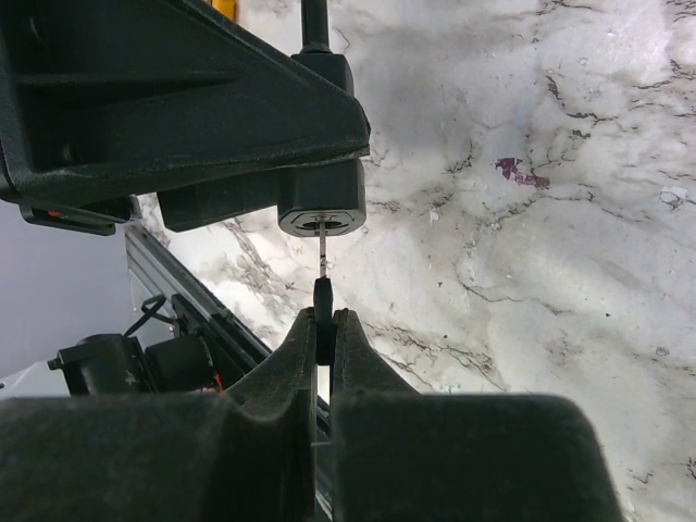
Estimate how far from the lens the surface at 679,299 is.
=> It's 14.7 cm away.
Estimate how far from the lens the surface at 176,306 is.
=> It's 52.6 cm away.
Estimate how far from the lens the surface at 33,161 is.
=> It's 8.9 cm away.
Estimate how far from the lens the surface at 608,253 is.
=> It's 16.1 cm away.
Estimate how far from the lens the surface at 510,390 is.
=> It's 20.6 cm away.
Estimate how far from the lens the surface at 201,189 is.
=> It's 17.1 cm away.
